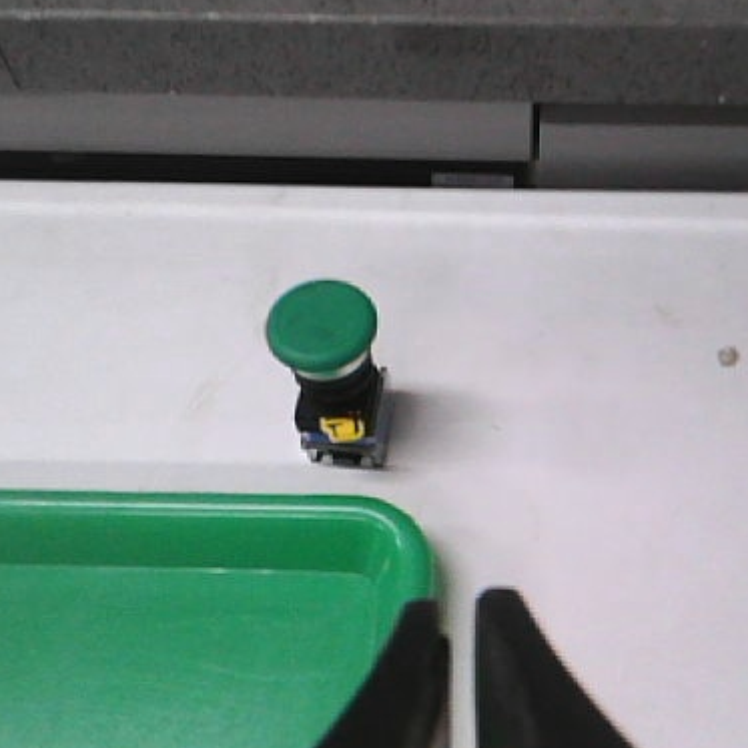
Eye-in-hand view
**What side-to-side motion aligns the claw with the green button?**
Left by 4.5cm.

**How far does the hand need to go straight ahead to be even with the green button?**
21.4cm.

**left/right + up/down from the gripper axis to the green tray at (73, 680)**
Left by 13.4cm; down by 13.9cm.

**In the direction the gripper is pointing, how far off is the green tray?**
19.1cm.

